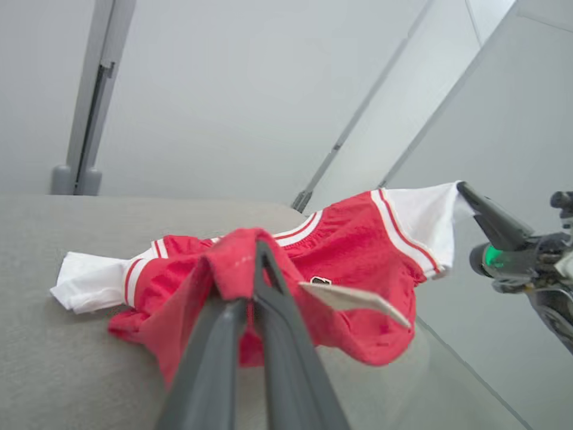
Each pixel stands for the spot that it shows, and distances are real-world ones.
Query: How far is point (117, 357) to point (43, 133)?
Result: About 618 mm.
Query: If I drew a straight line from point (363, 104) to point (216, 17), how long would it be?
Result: About 761 mm.
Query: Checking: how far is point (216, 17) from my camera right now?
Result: About 690 mm.
